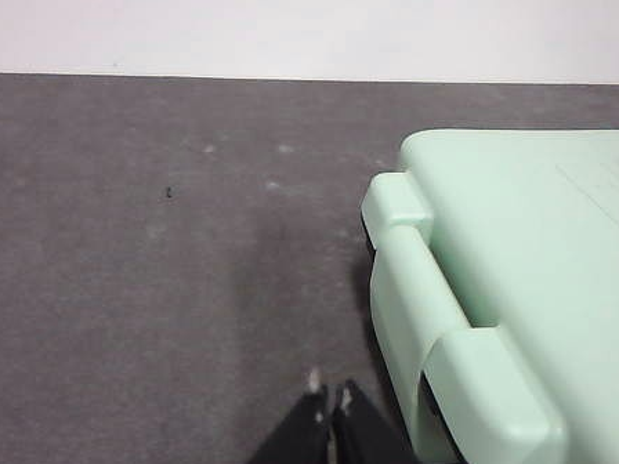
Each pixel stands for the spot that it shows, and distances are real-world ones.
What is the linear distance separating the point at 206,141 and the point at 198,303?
0.225m

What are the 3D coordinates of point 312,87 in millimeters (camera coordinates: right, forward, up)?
(4, 679, 155)

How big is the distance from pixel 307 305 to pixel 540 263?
145 millimetres

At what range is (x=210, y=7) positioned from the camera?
655 mm

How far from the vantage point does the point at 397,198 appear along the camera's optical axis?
29.0cm

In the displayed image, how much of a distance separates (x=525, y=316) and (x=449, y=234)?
6.6cm

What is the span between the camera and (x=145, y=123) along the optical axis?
22.04 inches

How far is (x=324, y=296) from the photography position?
1.153 feet

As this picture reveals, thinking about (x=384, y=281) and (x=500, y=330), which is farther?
(x=384, y=281)

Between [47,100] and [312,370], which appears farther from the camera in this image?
[47,100]

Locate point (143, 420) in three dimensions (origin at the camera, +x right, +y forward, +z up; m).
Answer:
(-0.071, 0.268, -0.080)

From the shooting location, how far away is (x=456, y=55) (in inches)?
28.22

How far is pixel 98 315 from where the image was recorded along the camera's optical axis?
1.073 feet

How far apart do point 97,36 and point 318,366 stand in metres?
0.491

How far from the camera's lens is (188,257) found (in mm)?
378

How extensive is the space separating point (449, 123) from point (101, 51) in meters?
0.361

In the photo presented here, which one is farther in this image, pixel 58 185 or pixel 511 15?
pixel 511 15

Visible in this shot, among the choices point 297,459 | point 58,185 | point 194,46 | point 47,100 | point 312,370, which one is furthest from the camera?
point 194,46

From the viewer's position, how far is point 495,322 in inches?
8.45

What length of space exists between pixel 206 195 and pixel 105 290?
12.4 centimetres

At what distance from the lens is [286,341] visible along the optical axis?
31.7cm

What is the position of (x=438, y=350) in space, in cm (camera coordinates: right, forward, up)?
(4.3, 20.8, -4.0)

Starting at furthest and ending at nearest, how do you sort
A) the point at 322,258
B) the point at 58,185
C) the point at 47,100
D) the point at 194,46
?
the point at 194,46 > the point at 47,100 > the point at 58,185 > the point at 322,258
